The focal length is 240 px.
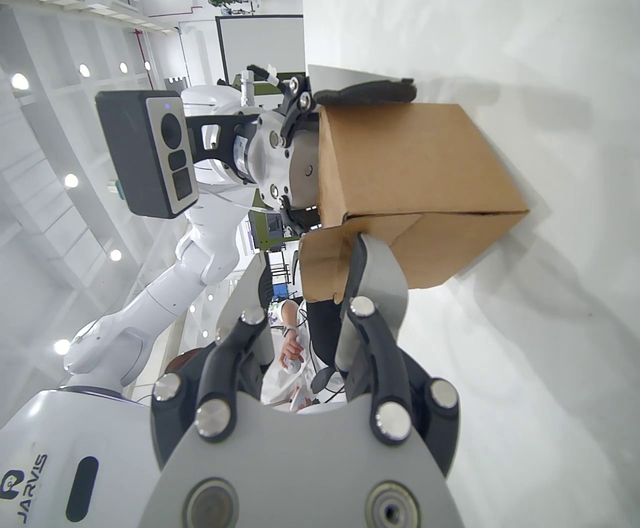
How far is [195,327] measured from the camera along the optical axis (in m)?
5.712

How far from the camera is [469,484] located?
173mm

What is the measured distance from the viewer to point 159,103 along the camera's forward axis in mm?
131

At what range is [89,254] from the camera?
4.113 meters

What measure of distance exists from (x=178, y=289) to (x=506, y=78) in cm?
55.9

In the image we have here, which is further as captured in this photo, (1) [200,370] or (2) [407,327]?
(2) [407,327]

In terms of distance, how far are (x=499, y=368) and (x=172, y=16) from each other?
6.815m

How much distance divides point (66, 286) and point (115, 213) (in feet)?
5.188

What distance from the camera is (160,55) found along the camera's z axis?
4.942 metres

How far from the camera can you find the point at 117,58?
4.497 meters

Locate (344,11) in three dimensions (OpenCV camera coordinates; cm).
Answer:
(3.2, -25.8, 24.3)

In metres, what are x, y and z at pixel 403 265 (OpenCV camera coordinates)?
(0.051, 0.009, 0.136)

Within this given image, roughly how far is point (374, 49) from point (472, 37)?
4.60 inches

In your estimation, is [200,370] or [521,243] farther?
[521,243]

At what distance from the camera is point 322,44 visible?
0.325 m

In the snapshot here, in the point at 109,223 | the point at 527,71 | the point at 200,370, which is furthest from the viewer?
the point at 109,223

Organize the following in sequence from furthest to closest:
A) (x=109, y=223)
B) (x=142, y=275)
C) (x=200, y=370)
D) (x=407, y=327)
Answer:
1. (x=142, y=275)
2. (x=109, y=223)
3. (x=407, y=327)
4. (x=200, y=370)

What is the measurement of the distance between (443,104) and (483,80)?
22 millimetres

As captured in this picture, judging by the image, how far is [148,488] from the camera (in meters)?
0.275

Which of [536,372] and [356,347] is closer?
[356,347]

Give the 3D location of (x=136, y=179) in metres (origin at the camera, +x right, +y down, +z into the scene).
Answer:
(-0.110, -0.043, 0.142)

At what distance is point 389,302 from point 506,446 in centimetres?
14.7

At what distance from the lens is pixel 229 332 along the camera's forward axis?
7.9 cm
